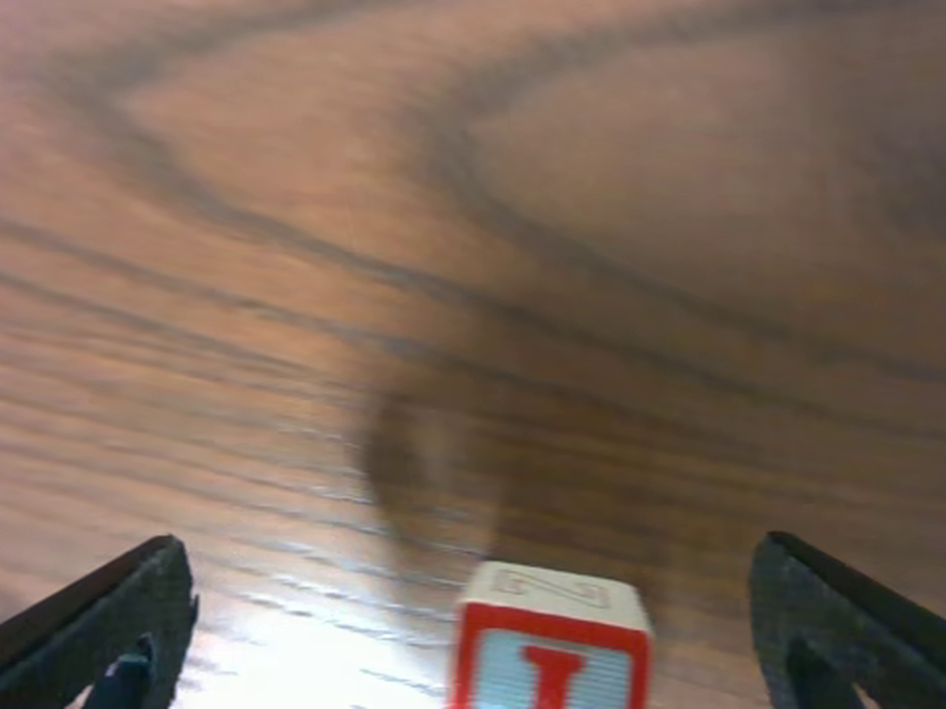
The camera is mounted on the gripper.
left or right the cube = right
